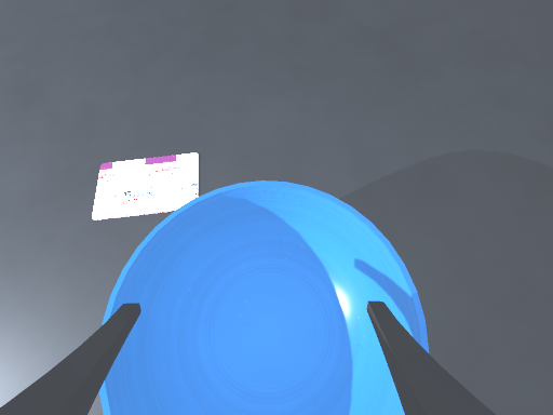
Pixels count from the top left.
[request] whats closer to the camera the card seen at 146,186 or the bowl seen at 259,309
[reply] The bowl.
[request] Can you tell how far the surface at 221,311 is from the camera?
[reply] 201 mm.
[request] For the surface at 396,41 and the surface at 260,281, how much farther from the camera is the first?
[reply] 100 mm.
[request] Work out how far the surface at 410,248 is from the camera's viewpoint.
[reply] 218 mm.
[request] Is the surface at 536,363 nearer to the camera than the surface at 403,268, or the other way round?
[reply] The surface at 403,268.
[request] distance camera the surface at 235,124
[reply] 273 mm.
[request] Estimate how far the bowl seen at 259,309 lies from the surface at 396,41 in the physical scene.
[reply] 296 mm.
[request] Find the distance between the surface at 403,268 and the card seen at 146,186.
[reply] 205 mm.
